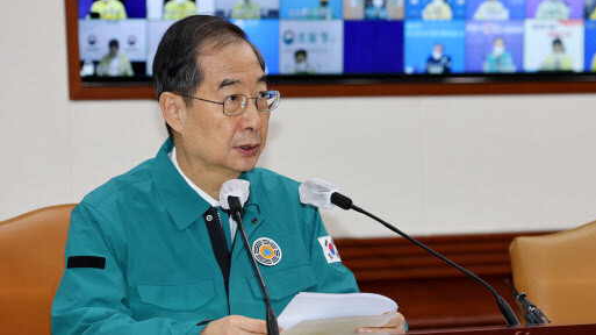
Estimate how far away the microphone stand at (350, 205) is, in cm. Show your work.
Endpoints: (333, 191), (520, 321)
True size: about 36.3 cm
Apparent size = sqrt((520 - 333)^2 + (321 - 191)^2) = 228 px
Focal length: about 1940 px
Depth = focal length * true size / apparent size = 1940 * 36.3 / 228 = 308.9 cm
